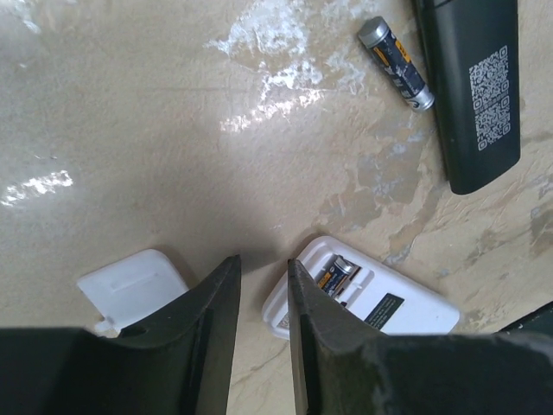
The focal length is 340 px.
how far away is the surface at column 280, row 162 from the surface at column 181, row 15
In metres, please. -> Just about 0.060 metres.
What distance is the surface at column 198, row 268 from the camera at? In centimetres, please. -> The camera is 14.5 centimetres from the surface at column 198, row 268.
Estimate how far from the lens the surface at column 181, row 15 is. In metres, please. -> Somewhere near 0.101 metres.
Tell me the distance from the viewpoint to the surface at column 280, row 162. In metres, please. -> Maybe 0.135 metres.
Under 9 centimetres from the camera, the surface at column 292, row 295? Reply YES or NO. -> NO
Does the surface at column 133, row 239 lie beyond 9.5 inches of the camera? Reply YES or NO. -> NO
